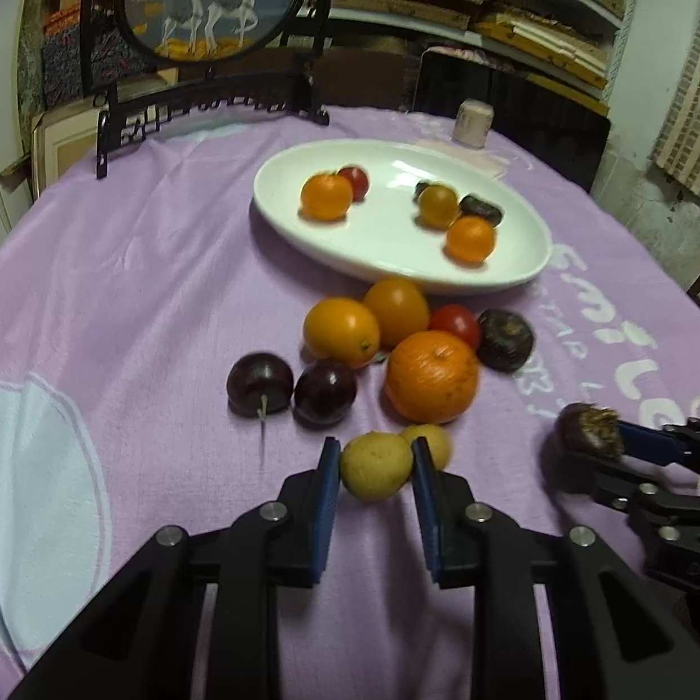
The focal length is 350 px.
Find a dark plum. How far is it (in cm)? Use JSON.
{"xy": [325, 388], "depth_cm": 14.3}
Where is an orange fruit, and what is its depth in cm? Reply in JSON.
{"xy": [431, 370], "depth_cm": 14.9}
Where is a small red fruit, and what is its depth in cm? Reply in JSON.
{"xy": [453, 319], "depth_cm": 18.5}
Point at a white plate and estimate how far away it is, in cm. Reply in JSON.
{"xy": [378, 240], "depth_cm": 25.3}
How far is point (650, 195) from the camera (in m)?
1.07
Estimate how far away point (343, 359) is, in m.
0.16
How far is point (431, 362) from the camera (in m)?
0.15
